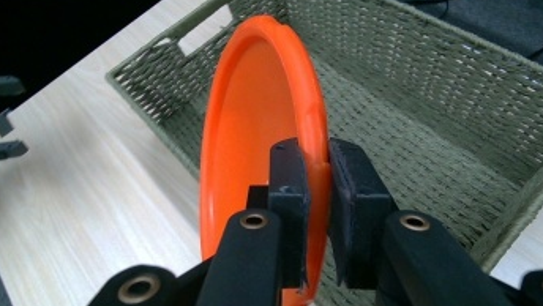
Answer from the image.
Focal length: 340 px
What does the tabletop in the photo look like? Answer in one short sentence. It is a pale surface with a light wood-grain look.
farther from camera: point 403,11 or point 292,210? point 403,11
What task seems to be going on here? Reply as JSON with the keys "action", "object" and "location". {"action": "holding in the gripper, perhaps to put in or take out", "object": "orange round dish-like item", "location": "over a woven basket"}
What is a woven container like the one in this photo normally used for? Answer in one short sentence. It is normally used for storing or carrying things.
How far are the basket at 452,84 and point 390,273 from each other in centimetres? around 34.3 centimeters
